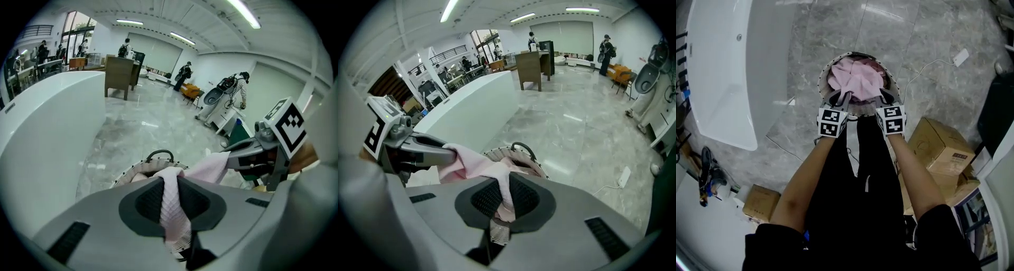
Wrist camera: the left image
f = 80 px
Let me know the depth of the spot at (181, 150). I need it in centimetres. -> 101.9 centimetres from the camera.
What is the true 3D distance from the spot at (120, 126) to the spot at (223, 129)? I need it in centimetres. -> Close to 245.1 centimetres.
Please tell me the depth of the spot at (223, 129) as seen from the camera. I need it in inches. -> Close to 81.4 inches.
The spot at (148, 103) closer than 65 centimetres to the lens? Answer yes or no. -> No.
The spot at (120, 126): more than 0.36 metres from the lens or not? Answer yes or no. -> Yes.
